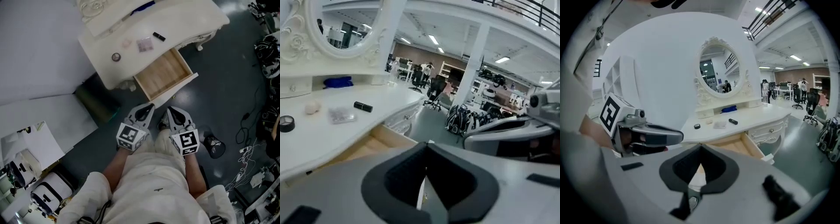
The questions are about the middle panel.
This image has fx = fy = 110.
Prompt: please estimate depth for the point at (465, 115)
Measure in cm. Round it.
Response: Its depth is about 206 cm.

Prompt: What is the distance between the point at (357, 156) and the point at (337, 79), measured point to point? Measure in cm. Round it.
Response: Approximately 41 cm.

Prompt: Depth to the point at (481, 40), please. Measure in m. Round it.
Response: 2.00 m.

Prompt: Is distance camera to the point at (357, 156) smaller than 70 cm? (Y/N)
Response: Y

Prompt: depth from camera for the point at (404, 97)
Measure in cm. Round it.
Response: Maybe 72 cm.

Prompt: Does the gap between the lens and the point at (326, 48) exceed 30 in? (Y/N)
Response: N

